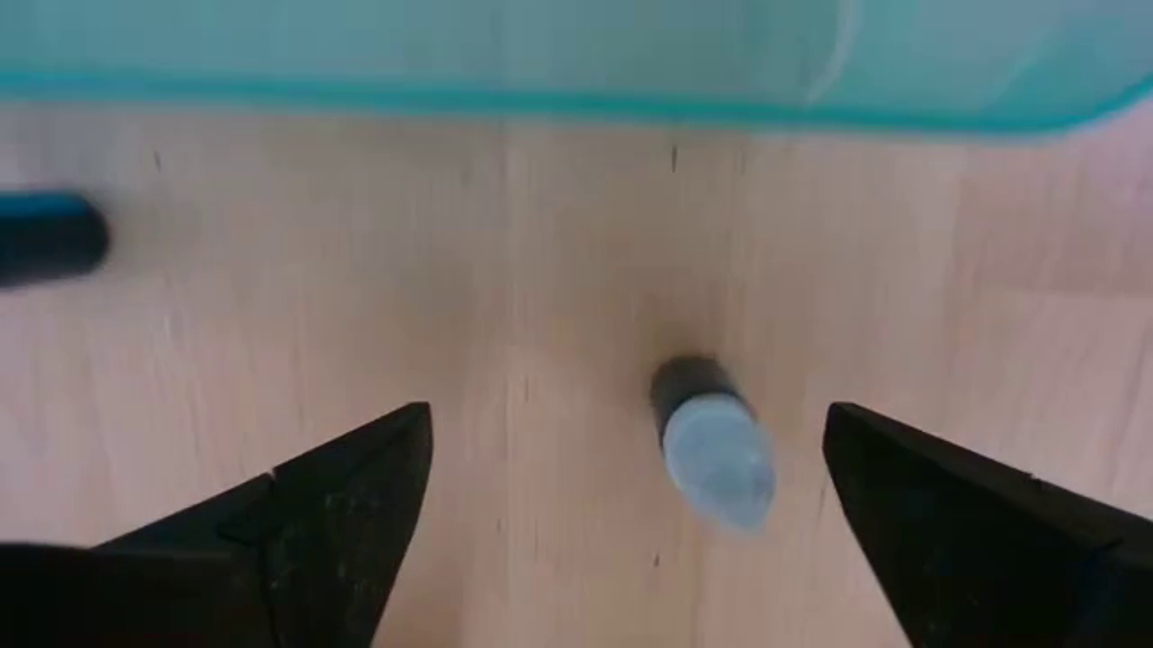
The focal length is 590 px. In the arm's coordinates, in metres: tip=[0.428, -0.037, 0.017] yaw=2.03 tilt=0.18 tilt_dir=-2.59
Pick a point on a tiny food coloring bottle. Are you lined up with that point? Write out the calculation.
Tiny food coloring bottle: at (710, 449)
Going straight down, the gripper lands at: (629, 399)
Offset right in the picture ≈ 0.011 m
Offset up in the picture ≈ 0.002 m
Picture right, in the arm's axes = (cos(yaw), sin(yaw)) = (cos(2.03), sin(2.03)) = (-0.443, 0.896)
Picture up, in the arm's axes = (-sin(yaw), cos(yaw)) = (-0.896, -0.443)
Move = offset right · picture right + offset up · picture up = 0.011 · (-0.443, 0.896) + 0.002 · (-0.896, -0.443) = (-0.007, 0.009) m
Goal = tip + move = (0.428, -0.037) + (-0.007, 0.009) = (0.421, -0.028) m
Length of the move = √((-0.007)² + 0.009²) = 0.011 m
Lined up (within 0.02 m)? 0.011 < 0.02, so yes
